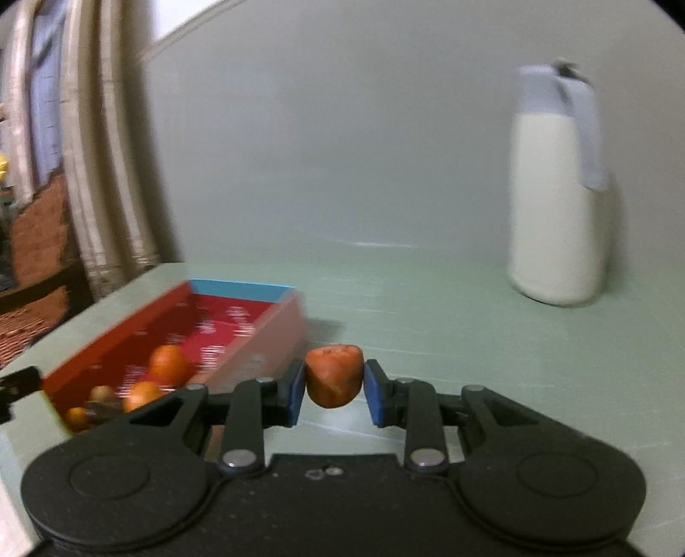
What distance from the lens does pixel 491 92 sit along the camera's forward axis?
1.105 feet

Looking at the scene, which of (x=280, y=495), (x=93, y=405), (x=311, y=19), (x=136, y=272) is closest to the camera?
(x=280, y=495)

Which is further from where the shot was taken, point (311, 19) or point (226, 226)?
point (226, 226)

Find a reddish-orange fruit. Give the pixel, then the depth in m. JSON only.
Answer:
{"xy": [333, 374], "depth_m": 0.123}

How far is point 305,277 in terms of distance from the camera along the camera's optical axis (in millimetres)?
481

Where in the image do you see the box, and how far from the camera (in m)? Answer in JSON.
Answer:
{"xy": [265, 346], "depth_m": 0.261}

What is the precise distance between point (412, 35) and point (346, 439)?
502 millimetres

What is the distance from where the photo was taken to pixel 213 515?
40 mm

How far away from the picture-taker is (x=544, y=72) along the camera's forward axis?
211 mm

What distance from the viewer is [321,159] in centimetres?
48.7

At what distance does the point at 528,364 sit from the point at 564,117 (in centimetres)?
24.2

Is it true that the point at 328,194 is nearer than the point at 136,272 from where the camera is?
Yes

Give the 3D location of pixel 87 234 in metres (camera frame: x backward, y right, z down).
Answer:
(-0.609, -0.616, -0.142)

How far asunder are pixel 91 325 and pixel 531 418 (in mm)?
577

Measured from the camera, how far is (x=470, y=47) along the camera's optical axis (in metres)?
0.317

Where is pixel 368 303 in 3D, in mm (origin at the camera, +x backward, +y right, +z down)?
(-380, 39, 14)

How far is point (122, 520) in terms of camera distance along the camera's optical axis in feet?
0.106

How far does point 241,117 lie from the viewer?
0.508 m

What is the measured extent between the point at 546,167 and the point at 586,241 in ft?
0.293
